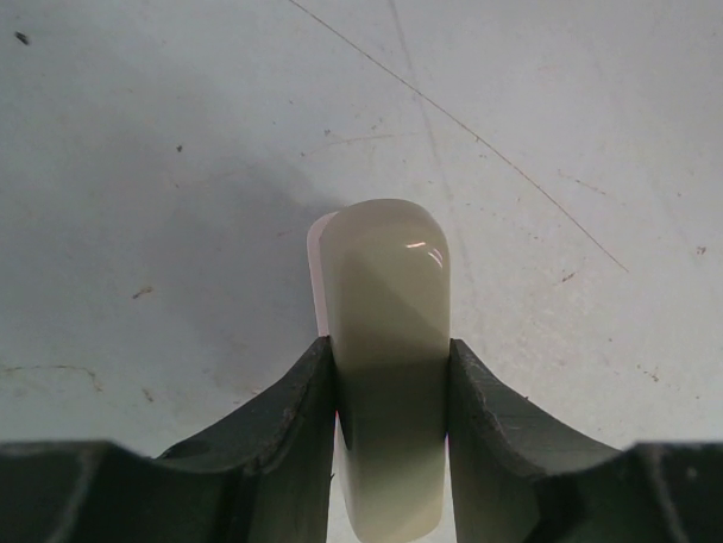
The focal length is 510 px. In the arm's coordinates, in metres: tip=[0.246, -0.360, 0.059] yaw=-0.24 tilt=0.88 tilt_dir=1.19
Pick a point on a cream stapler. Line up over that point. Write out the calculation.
Cream stapler: pixel (384, 274)
Spot straight below the gripper: (392, 348)
Error right in the picture ≈ -0.006 m
Error up in the picture ≈ 0.021 m
Picture right, in the arm's axes = (cos(yaw), sin(yaw)) = (cos(-0.24), sin(-0.24)) = (0.971, -0.238)
Picture up, in the arm's axes = (-sin(yaw), cos(yaw)) = (0.238, 0.971)
Move = error right × picture right + error up × picture up = -0.006 × (0.971, -0.238) + 0.021 × (0.238, 0.971) = (-0.001, 0.022) m
Target = tip + move = (0.246, -0.360) + (-0.001, 0.022) = (0.245, -0.338) m
Distance to move = √((-0.001)² + 0.022²) = 0.022 m
Already lined up (within 0.02 m)? 0.022 ≥ 0.02, so no
